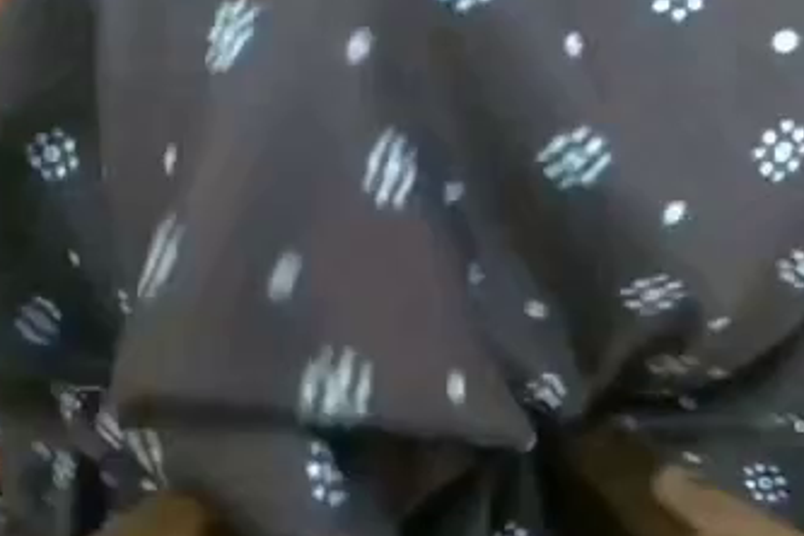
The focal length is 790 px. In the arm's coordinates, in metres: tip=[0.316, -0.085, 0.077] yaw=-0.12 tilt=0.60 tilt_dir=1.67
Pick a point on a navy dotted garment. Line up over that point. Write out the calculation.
Navy dotted garment: at (505, 150)
Spot straight below the gripper: (396, 406)
Error right in the picture ≈ 0.014 m
Error up in the picture ≈ 0.026 m
Picture right, in the arm's axes = (cos(yaw), sin(yaw)) = (cos(-0.12), sin(-0.12)) = (0.993, -0.120)
Picture up, in the arm's axes = (-sin(yaw), cos(yaw)) = (0.120, 0.993)
Move = error right × picture right + error up × picture up = 0.014 × (0.993, -0.120) + 0.026 × (0.120, 0.993) = (0.017, 0.024) m
New position = tip + move = (0.316, -0.085) + (0.017, 0.024) = (0.333, -0.061) m
Distance to move = √(0.017² + 0.024²) = 0.029 m
Lined up already (within 0.02 m)? 0.029 ≥ 0.02, so no
